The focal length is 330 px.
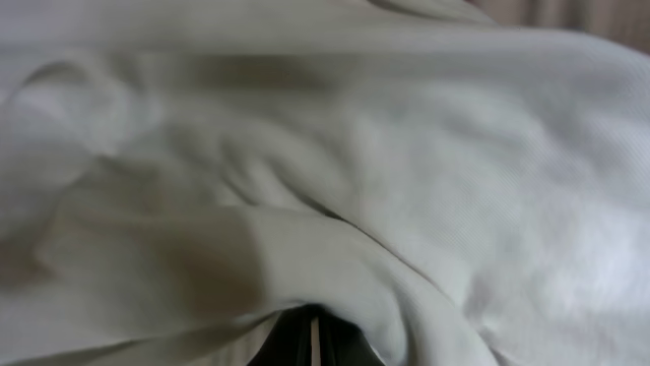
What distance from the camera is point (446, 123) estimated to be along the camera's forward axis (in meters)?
0.14

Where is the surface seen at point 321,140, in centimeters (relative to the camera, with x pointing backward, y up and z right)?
(-13.2, 1.7, 0.0)

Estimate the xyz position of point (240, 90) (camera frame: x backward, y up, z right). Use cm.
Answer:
(-13.3, 3.7, -3.3)

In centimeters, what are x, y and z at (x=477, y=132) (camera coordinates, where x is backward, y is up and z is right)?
(-13.5, 2.0, 6.4)

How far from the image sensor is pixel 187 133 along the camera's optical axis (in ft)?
0.42

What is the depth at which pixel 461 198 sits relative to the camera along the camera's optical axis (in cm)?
13.5

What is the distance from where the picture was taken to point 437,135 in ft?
0.44

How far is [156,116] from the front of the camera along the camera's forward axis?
0.417 ft

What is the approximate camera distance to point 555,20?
0.423 feet

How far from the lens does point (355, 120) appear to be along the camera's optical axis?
5.16 inches

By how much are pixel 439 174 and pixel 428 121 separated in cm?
2.2

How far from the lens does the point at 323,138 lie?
132 millimetres

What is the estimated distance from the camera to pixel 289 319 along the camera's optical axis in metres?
0.07

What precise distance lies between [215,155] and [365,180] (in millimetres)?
59
